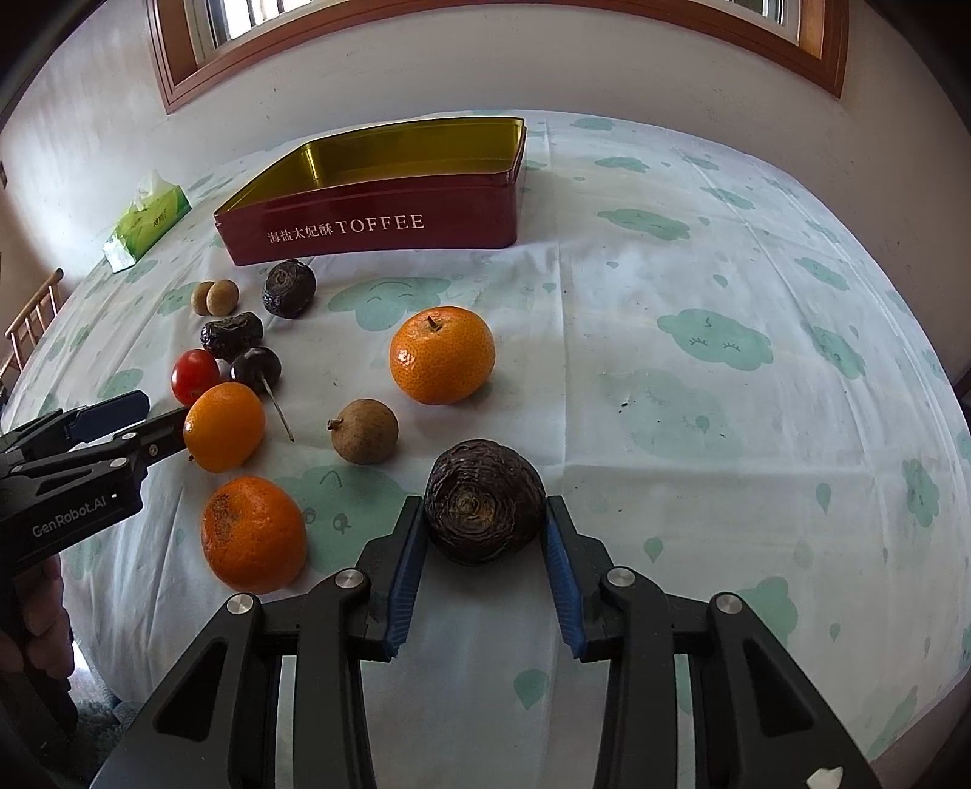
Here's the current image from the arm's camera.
1. Report the depth value at the dark wrinkled fruit at 483,494. Roughly is fine.
11cm
2. Report the depth value at the orange fruit at 443,352. Roughly is fine.
13cm
3. What's the dark wrinkled fruit at 483,494's width? Roughly is fine.
4cm
4. For the orange fruit at 443,352, is its width over 7cm?
No
